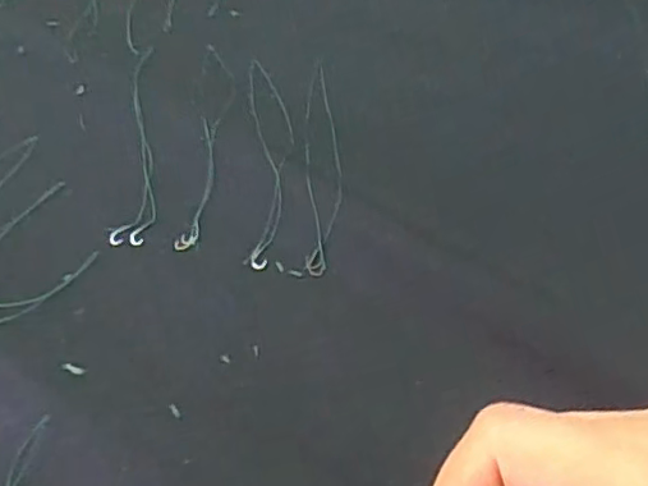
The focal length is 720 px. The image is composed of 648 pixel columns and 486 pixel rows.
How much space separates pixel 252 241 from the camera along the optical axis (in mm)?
342

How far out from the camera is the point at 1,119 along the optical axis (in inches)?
16.28

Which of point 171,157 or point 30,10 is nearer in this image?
point 171,157

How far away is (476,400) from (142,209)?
0.618 ft

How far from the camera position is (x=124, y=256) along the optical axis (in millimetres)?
348

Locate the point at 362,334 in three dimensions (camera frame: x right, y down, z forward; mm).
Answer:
(17, 39, 307)

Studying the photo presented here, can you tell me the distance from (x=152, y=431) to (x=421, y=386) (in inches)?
4.28

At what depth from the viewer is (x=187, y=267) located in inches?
13.36

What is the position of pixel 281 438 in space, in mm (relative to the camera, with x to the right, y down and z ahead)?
(-17, 77, 285)

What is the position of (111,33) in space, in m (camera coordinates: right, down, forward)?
(-0.130, -0.129, 0.447)

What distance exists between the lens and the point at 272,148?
367 mm

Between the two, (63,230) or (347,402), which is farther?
(63,230)

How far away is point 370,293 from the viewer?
31.8 cm

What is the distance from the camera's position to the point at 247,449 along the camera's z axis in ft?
0.93

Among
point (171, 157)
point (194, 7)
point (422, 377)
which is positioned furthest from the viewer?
point (194, 7)

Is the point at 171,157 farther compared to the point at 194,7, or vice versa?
the point at 194,7

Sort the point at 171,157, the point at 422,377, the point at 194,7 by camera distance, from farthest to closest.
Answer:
1. the point at 194,7
2. the point at 171,157
3. the point at 422,377

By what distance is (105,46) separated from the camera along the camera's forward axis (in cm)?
44.0

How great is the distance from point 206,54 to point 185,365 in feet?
0.66

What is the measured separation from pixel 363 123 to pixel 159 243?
4.86 inches

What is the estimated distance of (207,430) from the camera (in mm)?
288

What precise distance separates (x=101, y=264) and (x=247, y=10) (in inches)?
7.79

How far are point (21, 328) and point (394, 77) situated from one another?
0.765ft
